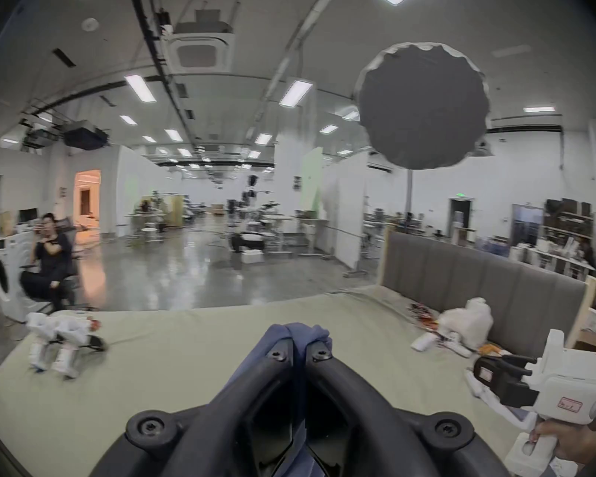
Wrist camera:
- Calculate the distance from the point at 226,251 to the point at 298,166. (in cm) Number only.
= 330.8
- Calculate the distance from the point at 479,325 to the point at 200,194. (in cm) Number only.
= 736.5
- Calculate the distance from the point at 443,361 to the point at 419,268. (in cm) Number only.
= 52.4
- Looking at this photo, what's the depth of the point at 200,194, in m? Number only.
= 6.489
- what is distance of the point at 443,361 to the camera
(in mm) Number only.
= 536
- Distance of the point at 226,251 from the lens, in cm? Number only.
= 410.9
